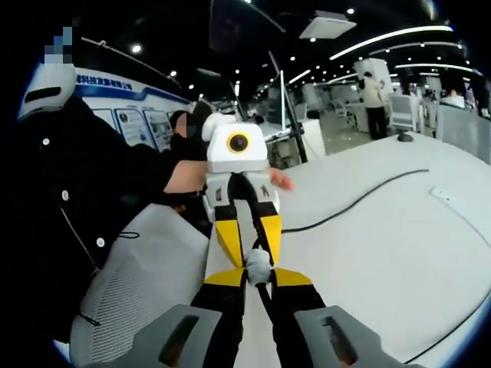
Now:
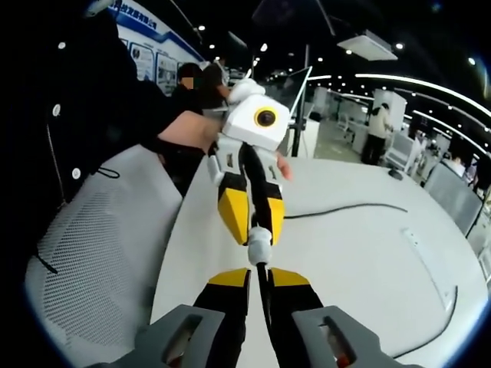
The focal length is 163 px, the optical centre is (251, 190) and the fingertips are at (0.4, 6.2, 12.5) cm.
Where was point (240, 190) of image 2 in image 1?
[231, 219]
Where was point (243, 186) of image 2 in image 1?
[233, 214]
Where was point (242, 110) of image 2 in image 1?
[215, 145]
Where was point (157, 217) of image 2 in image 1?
[188, 262]
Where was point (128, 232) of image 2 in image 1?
[163, 282]
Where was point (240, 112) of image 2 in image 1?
[214, 147]
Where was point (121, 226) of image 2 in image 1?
[155, 278]
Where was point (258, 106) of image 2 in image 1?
[226, 136]
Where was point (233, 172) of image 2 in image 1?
[222, 204]
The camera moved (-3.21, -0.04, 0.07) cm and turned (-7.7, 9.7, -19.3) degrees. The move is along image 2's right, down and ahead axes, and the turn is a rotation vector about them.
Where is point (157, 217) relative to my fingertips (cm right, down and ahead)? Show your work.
Match in image 1: (188, 262)
Lens distortion: noticeable, but triangulation still works here
With the camera's turn undone = (188, 262) rotated by (7.7, -9.7, 19.3) degrees = (139, 213)
Disparity in x = 139 - 157 = -18 px
Pixels from centre = 139 - 251 = -112 px
Depth = (focal length * move right - pixels from centre * move ahead) / disparity = (163 * (-3.21) - (-112) * 0.07) / (-18) = (-523.23 - (-7.84)) / (-18) = -515.39 / (-18) = 28.6 cm
Right of the camera ~ -19.0 cm
Down from the camera ~ 5.5 cm
From the fingertips = (right, down, depth) - fingertips = (-19.0, 5.5, 28.6) - (0.4, 6.2, 12.5) = (-19.4, -0.7, 16.1) cm
Would the fingertips close on that exact spot? no
